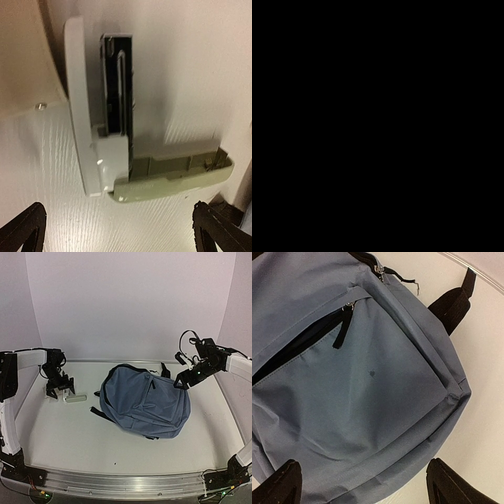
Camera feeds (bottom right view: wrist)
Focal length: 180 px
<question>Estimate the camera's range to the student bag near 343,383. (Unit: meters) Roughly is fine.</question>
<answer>0.20 m</answer>
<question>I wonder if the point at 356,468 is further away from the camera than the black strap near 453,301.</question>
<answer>no</answer>
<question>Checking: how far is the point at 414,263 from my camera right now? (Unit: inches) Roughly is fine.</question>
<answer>12 in</answer>
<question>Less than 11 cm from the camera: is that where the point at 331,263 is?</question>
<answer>no</answer>
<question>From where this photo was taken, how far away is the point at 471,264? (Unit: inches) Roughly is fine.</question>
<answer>13 in</answer>
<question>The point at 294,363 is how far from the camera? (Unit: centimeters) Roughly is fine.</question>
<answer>20 cm</answer>
